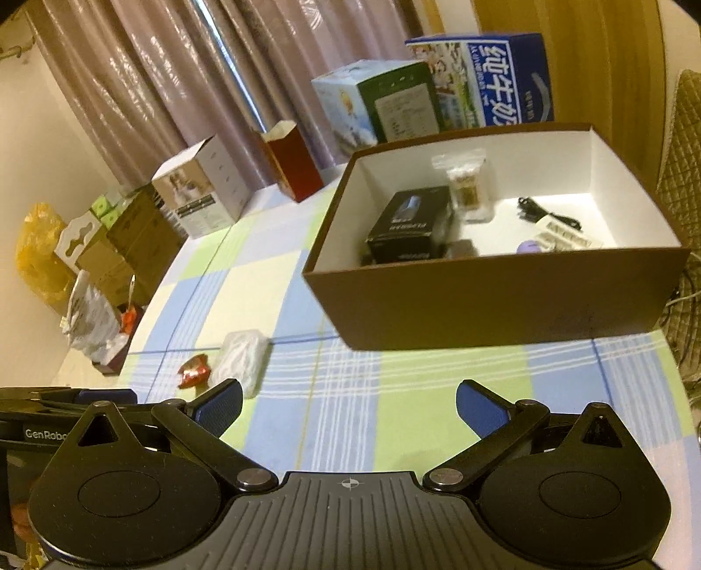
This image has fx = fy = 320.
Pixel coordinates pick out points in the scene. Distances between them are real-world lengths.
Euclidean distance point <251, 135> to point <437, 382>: 1.477 m.
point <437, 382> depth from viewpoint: 0.300 m.
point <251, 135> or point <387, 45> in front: Point <387, 45>.
